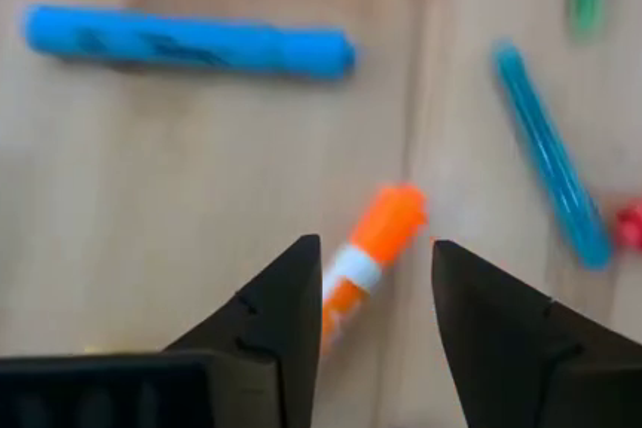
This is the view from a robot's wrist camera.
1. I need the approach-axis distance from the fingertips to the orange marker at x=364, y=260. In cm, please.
4 cm.
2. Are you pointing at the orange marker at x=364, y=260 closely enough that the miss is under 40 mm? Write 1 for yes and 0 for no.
1
